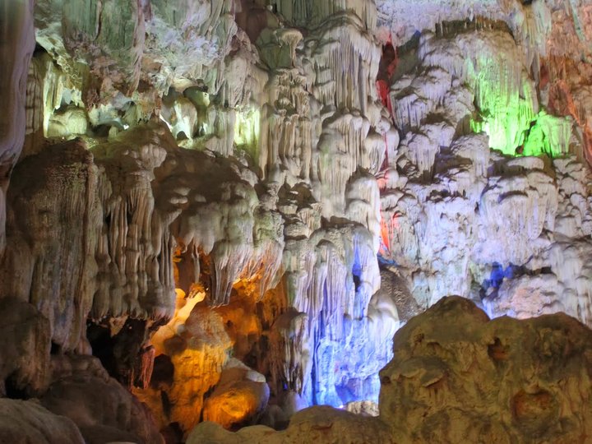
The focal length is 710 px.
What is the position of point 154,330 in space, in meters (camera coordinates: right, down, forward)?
(-1.67, 1.28, 8.38)

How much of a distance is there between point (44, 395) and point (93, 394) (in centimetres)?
50

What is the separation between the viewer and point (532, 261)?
43.2 feet

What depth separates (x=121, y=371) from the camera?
847 cm

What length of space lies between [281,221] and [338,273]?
1438mm

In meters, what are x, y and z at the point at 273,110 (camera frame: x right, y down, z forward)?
(-0.35, -1.71, 10.83)

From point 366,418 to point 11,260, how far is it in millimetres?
3487

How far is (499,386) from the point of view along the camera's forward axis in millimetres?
4285

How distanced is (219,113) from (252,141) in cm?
93

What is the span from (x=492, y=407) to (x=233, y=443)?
1714mm

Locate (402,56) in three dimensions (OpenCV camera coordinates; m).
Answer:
(2.24, -3.48, 14.87)

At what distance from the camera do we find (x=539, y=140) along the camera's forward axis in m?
14.2

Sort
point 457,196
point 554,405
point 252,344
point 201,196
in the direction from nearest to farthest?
point 554,405 < point 201,196 < point 252,344 < point 457,196

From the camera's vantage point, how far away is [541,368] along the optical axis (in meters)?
4.20

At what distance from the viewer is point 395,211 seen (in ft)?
43.0

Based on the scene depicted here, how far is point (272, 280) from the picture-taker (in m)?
10.1

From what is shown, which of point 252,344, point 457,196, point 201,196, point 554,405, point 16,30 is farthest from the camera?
point 457,196

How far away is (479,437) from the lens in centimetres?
418

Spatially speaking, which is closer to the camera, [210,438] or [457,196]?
[210,438]

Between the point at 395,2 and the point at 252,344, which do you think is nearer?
the point at 252,344

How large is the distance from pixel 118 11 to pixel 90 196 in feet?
6.64

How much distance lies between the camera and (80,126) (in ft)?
29.6
